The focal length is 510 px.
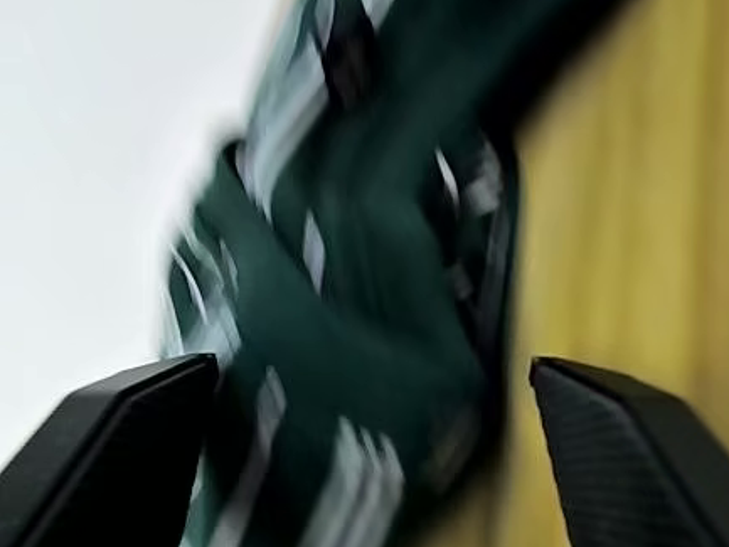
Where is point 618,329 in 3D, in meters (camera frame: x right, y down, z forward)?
(0.053, 0.012, 0.106)

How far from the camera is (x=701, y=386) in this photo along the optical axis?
0.294ft

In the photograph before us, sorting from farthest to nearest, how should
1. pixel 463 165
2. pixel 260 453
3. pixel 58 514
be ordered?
pixel 463 165 > pixel 260 453 > pixel 58 514

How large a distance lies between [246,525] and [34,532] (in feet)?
0.15

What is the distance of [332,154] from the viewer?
12.7cm

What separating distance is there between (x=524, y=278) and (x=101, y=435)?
9.9cm

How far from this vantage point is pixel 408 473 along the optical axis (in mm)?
91

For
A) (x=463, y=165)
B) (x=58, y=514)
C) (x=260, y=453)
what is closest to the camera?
(x=58, y=514)

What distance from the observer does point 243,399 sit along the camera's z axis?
0.301ft

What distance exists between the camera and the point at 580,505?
77 mm

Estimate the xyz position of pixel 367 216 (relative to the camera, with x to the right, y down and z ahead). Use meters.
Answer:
(0.001, -0.013, 0.123)

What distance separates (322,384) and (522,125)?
0.10m

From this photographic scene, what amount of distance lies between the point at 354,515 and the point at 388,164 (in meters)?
0.08

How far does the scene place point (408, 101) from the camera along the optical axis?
0.457 ft

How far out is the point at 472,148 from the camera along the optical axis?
0.450ft

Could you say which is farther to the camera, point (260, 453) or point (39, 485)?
point (260, 453)

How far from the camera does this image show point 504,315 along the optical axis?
0.408ft

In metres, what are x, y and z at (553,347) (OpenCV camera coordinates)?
(0.044, 0.017, 0.118)

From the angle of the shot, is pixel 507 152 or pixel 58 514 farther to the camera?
pixel 507 152

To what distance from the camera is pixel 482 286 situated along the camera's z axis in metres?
0.13

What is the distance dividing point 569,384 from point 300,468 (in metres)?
0.05

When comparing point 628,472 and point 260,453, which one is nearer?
point 628,472

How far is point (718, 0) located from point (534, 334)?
0.266ft
